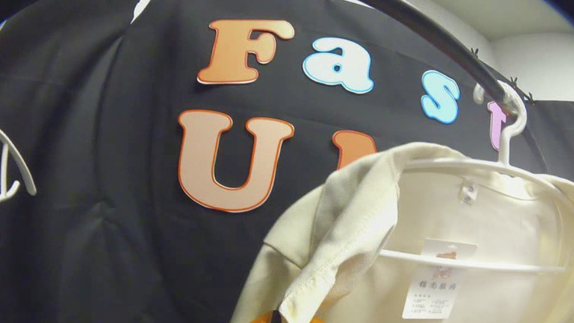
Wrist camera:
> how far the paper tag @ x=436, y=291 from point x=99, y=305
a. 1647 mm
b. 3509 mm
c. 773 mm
c. 773 mm
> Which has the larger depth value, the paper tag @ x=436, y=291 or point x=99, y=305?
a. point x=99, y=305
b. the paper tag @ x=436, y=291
a. point x=99, y=305
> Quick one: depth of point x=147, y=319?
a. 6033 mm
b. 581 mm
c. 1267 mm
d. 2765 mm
b. 581 mm
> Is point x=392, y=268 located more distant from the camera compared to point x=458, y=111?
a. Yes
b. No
b. No
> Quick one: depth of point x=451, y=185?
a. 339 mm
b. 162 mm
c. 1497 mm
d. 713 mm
b. 162 mm
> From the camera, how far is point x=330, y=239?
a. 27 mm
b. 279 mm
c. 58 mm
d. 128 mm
d. 128 mm
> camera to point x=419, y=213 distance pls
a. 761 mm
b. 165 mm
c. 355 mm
b. 165 mm
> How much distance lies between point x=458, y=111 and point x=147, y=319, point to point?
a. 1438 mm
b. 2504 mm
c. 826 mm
a. 1438 mm
